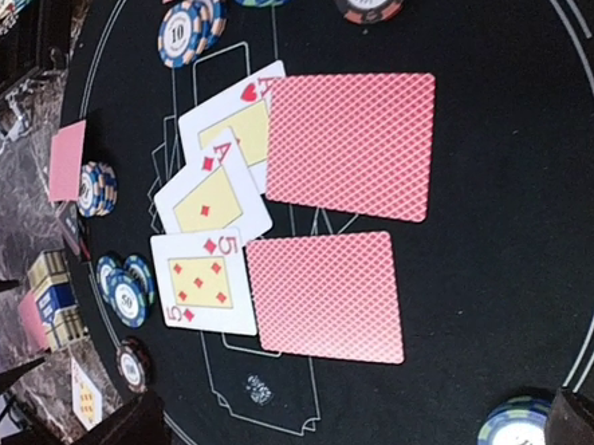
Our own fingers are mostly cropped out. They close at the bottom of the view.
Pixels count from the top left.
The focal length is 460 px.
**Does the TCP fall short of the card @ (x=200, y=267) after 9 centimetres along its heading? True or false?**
True.

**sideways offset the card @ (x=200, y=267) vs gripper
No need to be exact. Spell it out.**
Ten centimetres to the left.

